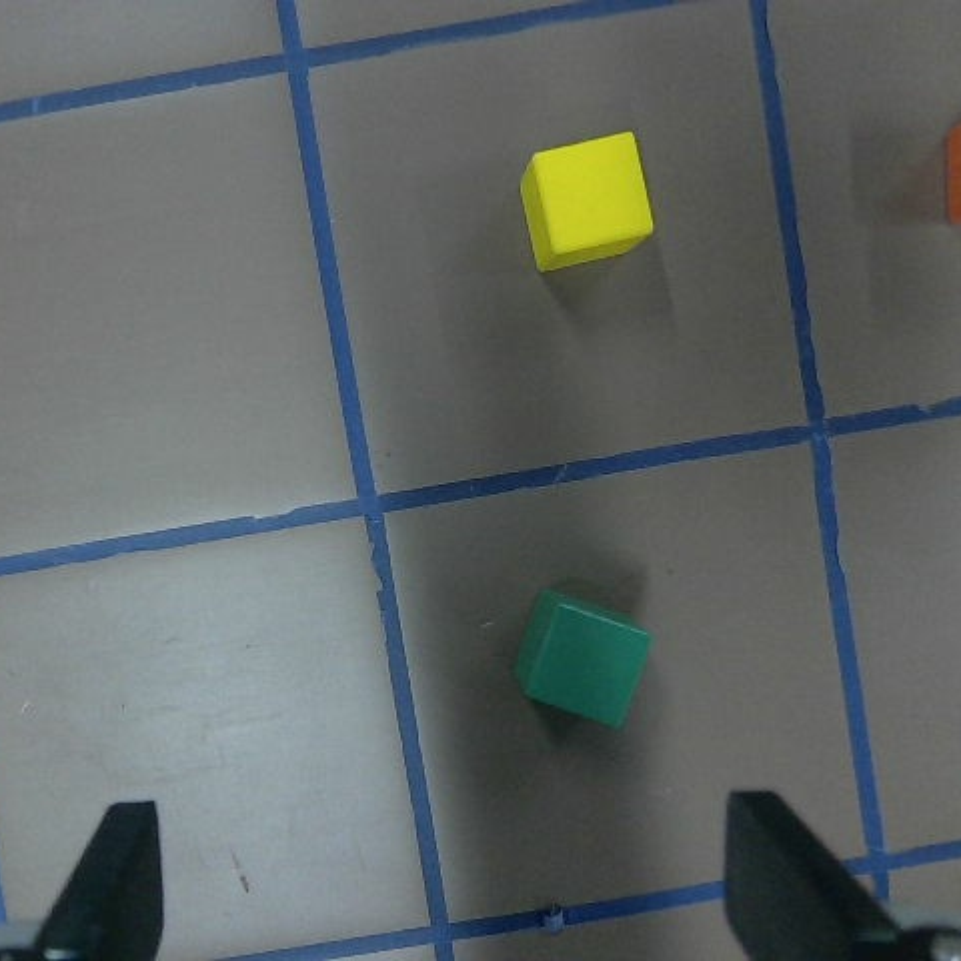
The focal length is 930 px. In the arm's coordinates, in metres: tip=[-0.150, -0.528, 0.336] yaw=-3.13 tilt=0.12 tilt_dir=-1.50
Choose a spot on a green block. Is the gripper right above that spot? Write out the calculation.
Green block: pixel (583, 655)
Going straight down, the gripper lands at: (397, 592)
Gap right in the picture ≈ 0.088 m
Gap up in the picture ≈ -0.026 m
Picture right, in the arm's axes = (cos(yaw), sin(yaw)) = (cos(-3.13), sin(-3.13)) = (-1.000, -0.012)
Picture up, in the arm's axes = (-sin(yaw), cos(yaw)) = (0.012, -1.000)
Move = gap right × picture right + gap up × picture up = 0.088 × (-1.000, -0.012) + (-0.026) × (0.012, -1.000) = (-0.088, 0.025) m
New position = tip + move = (-0.150, -0.528) + (-0.088, 0.025) = (-0.238, -0.503) m
Distance to move = √((-0.088)² + 0.025²) = 0.091 m
Lined up (within 0.02 m)? 0.091 ≥ 0.02, so no
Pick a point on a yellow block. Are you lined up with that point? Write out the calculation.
Yellow block: pixel (587, 209)
Going straight down, the gripper lands at: (397, 592)
Gap right in the picture ≈ 0.093 m
Gap up in the picture ≈ 0.187 m
Picture right, in the arm's axes = (cos(yaw), sin(yaw)) = (cos(-3.13), sin(-3.13)) = (-1.000, -0.012)
Picture up, in the arm's axes = (-sin(yaw), cos(yaw)) = (0.012, -1.000)
Move = gap right × picture right + gap up × picture up = 0.093 × (-1.000, -0.012) + 0.187 × (0.012, -1.000) = (-0.091, -0.188) m
New position = tip + move = (-0.150, -0.528) + (-0.091, -0.188) = (-0.241, -0.716) m
Distance to move = √((-0.091)² + (-0.188)²) = 0.209 m
Lined up (within 0.02 m)? 0.209 ≥ 0.02, so no
